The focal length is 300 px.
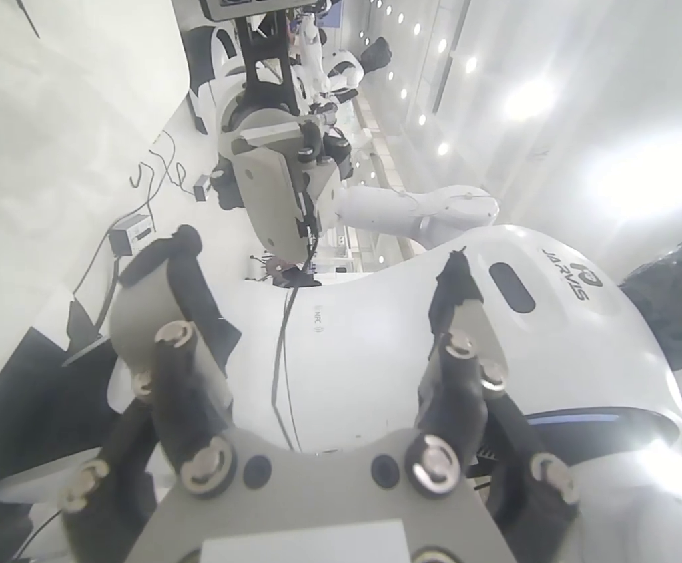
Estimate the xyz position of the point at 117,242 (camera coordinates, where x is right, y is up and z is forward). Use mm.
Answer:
(-1055, 187, 1351)

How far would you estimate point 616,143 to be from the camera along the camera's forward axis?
3.312 meters

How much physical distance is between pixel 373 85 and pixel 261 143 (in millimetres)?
7315

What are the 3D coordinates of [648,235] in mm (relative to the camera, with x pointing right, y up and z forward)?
(3188, 497, 3208)

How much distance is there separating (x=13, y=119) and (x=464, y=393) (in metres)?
0.381

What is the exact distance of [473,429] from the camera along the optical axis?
73mm

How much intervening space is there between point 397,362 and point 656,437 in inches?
9.62

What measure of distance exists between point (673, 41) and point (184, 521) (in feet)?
15.847

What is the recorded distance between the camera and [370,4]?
5.326 m

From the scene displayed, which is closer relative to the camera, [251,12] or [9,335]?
[251,12]

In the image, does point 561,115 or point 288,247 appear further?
point 561,115

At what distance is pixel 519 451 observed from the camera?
0.074 metres

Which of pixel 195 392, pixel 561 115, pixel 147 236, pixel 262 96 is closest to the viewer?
pixel 195 392

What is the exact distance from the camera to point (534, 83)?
3926 mm

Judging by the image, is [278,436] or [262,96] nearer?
[262,96]

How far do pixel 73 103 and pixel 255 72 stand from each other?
0.790 ft

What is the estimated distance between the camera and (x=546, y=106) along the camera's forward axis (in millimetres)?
3865

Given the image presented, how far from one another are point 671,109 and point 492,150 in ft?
6.310

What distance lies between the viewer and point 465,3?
4448 millimetres

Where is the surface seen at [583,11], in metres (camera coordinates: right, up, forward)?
(2.824, 3.157, 3.362)

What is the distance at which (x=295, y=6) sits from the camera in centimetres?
15.2

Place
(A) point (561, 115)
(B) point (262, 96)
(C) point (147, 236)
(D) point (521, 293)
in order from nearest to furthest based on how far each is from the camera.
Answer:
1. (B) point (262, 96)
2. (D) point (521, 293)
3. (C) point (147, 236)
4. (A) point (561, 115)

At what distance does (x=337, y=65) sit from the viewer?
2.053 m
